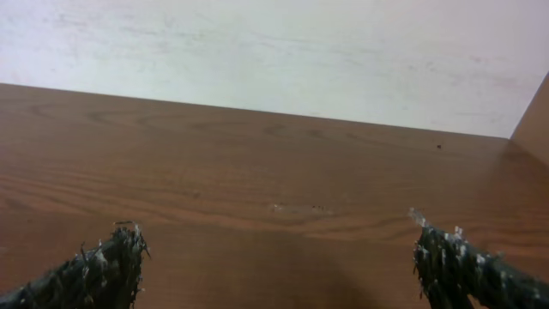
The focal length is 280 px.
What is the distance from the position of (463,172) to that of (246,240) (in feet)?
1.354

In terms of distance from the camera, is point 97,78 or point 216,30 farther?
point 97,78

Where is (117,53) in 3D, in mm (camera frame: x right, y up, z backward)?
(-314, 203, -564)

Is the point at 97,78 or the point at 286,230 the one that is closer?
the point at 286,230

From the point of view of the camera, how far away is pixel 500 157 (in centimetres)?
55.7

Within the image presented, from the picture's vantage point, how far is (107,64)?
0.575 metres

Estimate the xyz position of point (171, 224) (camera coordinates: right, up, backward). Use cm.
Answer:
(-11.6, -8.2, -31.8)

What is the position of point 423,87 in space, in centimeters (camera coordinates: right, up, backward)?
(32.1, 14.0, -58.6)

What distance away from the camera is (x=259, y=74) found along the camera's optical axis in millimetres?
581

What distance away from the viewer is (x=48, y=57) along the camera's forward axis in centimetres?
57.1

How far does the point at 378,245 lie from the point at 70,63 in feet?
2.194

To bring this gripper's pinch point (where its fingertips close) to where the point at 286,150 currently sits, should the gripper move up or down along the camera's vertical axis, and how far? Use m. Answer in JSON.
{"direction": "up", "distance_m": 0.039}

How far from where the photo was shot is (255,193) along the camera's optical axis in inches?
14.99

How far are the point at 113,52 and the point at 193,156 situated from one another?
0.314 m

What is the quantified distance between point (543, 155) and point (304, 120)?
19.27 inches

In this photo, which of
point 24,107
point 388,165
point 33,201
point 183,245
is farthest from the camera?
point 24,107

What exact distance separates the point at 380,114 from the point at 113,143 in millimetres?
531

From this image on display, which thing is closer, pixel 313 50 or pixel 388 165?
pixel 388 165

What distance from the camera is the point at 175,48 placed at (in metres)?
0.557

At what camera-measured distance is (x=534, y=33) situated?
532mm

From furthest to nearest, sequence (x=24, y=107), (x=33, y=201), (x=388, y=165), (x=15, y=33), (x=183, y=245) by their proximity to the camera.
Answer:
1. (x=15, y=33)
2. (x=24, y=107)
3. (x=388, y=165)
4. (x=33, y=201)
5. (x=183, y=245)

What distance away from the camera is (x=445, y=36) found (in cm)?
53.7

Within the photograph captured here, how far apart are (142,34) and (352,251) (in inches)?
21.28

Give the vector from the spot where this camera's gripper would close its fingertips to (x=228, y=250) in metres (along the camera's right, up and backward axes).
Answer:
(-0.046, -0.069, -0.202)

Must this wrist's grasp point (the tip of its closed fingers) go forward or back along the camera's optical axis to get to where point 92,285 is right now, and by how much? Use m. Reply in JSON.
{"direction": "back", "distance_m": 0.024}

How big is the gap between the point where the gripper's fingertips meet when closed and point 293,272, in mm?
207

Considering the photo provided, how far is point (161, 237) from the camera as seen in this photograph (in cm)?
30.0
